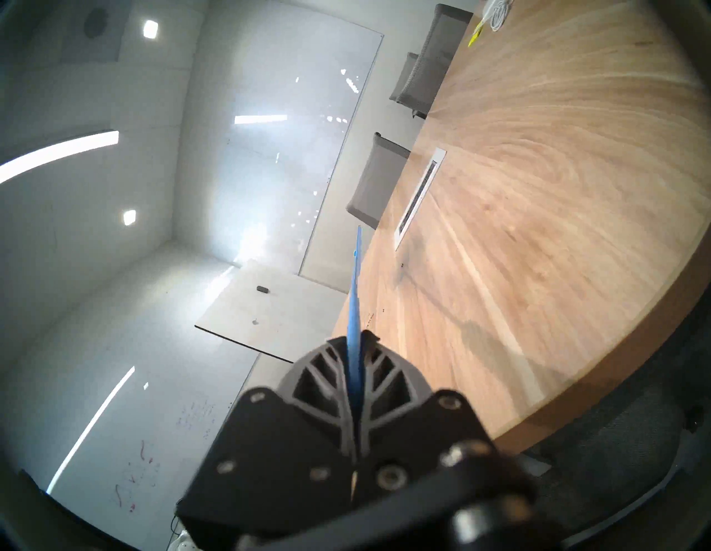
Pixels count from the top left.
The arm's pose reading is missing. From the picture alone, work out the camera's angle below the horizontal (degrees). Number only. 6
